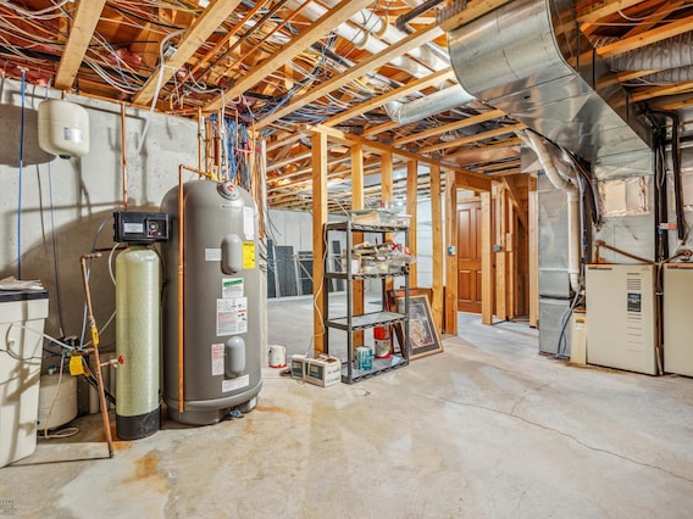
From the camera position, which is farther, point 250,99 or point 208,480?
point 250,99

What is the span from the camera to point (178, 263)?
2338mm

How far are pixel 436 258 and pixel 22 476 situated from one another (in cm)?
435

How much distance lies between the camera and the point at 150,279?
2.29 metres

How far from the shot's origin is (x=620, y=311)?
377 cm

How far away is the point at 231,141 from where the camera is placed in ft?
11.4

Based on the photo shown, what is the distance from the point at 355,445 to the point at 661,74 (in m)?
3.34

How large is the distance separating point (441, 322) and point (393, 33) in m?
3.65

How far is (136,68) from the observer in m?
2.68

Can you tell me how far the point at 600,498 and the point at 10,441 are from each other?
2928 mm

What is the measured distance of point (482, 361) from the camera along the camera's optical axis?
157 inches

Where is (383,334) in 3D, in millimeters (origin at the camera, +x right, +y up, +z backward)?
(373, -759, -3874)

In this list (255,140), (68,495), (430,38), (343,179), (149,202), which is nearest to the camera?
(68,495)

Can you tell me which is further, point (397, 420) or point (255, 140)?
point (255, 140)

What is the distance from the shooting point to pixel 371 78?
3.00 m

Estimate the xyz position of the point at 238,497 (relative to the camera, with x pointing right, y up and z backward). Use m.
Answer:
(-0.49, -1.09, -1.73)

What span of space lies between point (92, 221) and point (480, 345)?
4.22 metres

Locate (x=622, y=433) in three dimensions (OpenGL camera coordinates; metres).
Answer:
(1.70, -1.07, -2.41)

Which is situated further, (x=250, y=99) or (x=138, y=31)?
(x=250, y=99)

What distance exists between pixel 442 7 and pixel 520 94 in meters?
0.67

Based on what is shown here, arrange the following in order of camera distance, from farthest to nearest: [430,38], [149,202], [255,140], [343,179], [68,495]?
[343,179] → [255,140] → [149,202] → [430,38] → [68,495]

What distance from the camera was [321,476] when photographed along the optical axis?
189cm

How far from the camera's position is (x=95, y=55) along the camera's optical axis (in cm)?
258
